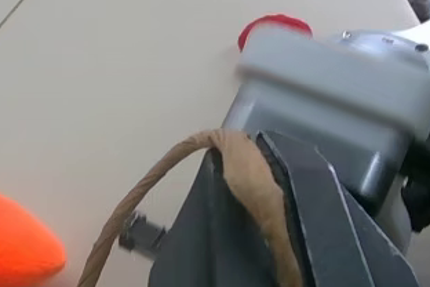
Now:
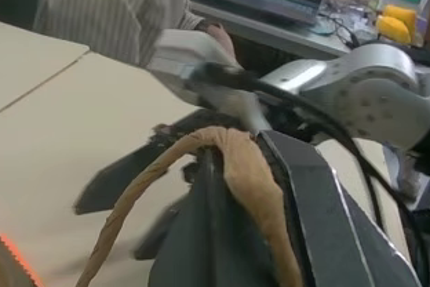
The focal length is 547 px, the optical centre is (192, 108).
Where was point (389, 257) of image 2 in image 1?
on the gripper
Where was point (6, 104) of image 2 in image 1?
out of view
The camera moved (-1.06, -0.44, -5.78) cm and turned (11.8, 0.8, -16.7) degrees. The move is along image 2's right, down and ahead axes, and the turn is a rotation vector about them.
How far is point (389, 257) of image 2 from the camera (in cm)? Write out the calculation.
In image 1: it moves with the camera, so can't triangulate
Estimated depth ≈ 6.6 cm
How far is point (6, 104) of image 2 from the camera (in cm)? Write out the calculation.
In image 1: out of view, so can't triangulate
Estimated depth ≈ 58.4 cm
